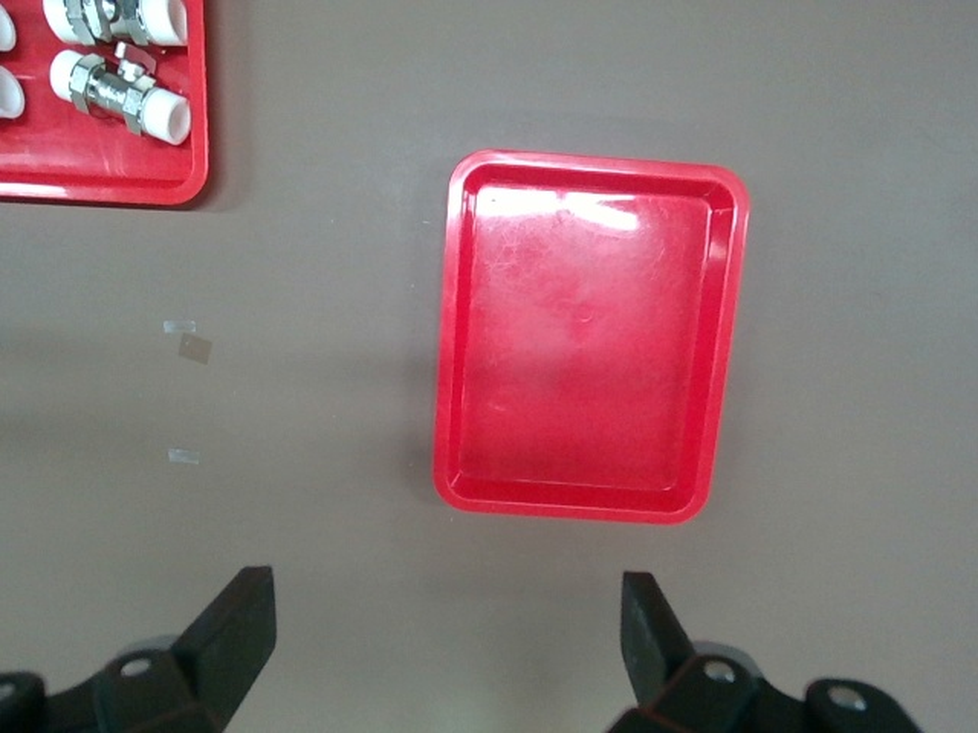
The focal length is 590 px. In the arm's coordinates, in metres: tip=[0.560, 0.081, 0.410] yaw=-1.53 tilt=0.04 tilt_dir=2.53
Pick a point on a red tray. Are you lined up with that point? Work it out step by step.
Red tray: pixel (592, 268)
Spot straight below the gripper: (487, 368)
Gap right in the picture ≈ 0.100 m
Gap up in the picture ≈ 0.094 m
Picture right, in the arm's axes = (cos(yaw), sin(yaw)) = (cos(-1.53), sin(-1.53)) = (0.041, -0.999)
Picture up, in the arm's axes = (-sin(yaw), cos(yaw)) = (0.999, 0.041)
Move = gap right × picture right + gap up × picture up = 0.100 × (0.041, -0.999) + 0.094 × (0.999, 0.041) = (0.098, -0.096) m
Goal = tip + move = (0.560, 0.081) + (0.098, -0.096) = (0.658, -0.015) m
Distance to move = √(0.098² + (-0.096)²) = 0.137 m
Lined up (within 0.02 m)? 0.137 ≥ 0.02, so no
